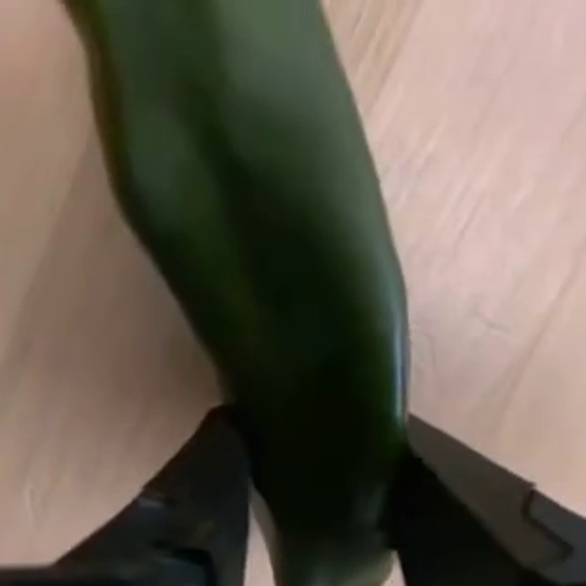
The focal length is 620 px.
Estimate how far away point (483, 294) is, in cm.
11.7
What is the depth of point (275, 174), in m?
0.083
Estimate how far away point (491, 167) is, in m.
0.115
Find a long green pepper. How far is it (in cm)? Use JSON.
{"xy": [254, 251], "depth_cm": 8.6}
